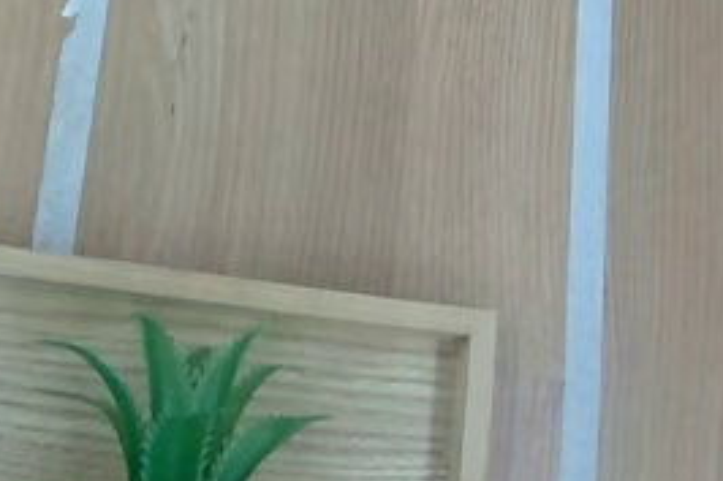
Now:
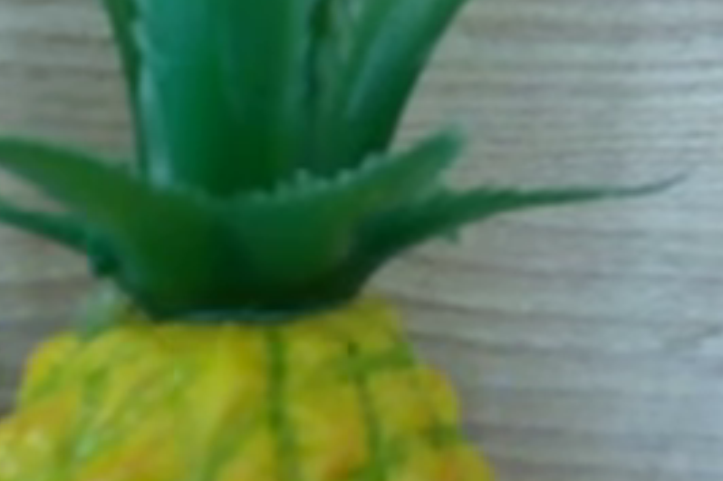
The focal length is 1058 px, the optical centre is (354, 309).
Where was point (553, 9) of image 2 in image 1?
[309, 438]
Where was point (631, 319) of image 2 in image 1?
out of view
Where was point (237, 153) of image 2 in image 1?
out of view
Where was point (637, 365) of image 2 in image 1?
out of view
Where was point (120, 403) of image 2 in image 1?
out of view
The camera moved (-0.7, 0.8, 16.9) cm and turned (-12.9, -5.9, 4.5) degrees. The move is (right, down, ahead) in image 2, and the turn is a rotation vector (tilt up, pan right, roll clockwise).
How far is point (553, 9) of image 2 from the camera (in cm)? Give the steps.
Same point in image 1: (309, 438)
Lens distortion: small
With the camera's turn undone = (309, 438) rotated by (12.9, 5.9, -4.5) degrees = (419, 198)
Shift in y = 198 − 9 = 189 px
Pixels from centre = 198 − 309 = -111 px
Depth = (focal length × move down − pixels from centre × move ahead) / shift = (1058 × 0.8 − (-111) × 16.9) / 189 = (846.4 − (-1875.9)) / 189 = 2722.3 / 189 = 14.4 cm
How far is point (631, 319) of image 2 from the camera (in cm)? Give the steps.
Same point in image 1: out of view, so can't triangulate
Estimated depth ≈ 14.2 cm
